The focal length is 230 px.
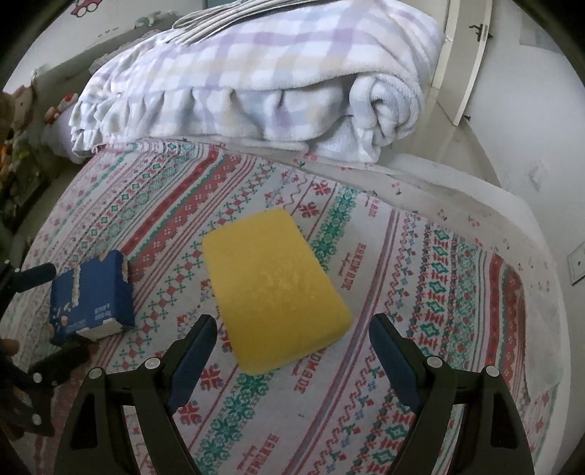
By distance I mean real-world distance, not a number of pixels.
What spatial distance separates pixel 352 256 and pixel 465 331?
0.349ft

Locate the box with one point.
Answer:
(93,297)

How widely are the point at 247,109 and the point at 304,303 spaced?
16.7 cm

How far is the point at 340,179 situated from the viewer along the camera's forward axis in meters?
0.20

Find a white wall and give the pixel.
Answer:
(530, 146)

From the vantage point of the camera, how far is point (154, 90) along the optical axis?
16.6cm

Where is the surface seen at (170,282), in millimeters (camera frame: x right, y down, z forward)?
(-88, 18, 144)

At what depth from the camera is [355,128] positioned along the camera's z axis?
0.553 ft

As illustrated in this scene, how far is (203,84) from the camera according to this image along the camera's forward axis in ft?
0.50

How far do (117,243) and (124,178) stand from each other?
0.361 feet

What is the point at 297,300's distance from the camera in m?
0.11

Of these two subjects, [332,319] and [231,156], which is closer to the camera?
[332,319]

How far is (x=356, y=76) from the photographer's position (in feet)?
0.39

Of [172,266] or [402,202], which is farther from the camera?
[402,202]

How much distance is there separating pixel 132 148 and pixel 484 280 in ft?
1.49

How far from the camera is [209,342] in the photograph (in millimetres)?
96

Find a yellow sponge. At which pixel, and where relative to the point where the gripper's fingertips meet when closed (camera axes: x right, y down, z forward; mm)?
[272, 287], offset (-12, -22, -18)

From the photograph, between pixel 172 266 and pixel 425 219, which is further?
pixel 425 219

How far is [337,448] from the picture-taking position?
0.09 meters

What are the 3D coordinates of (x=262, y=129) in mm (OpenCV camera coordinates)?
(-29, -115, 179)
